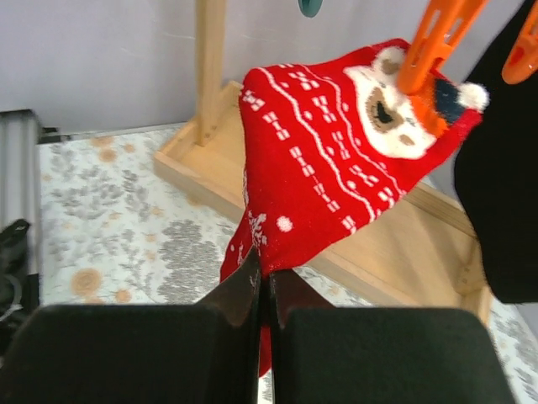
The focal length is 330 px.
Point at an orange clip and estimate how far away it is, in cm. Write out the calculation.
Position in the image: (447, 20)
Opposite edges: (418, 28), (452, 51)
Span in pixels = sqrt((452 - 418)**2 + (51 - 28)**2) = 41 px
True span ~ 2.0 cm
Distance from the camera = focal length * true span / span in pixels = 330 * 2.0 / 41 = 16.1 cm
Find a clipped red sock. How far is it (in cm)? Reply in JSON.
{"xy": [339, 145], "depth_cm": 14.3}
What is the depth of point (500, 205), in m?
0.376
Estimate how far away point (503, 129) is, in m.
0.381
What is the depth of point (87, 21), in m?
0.474
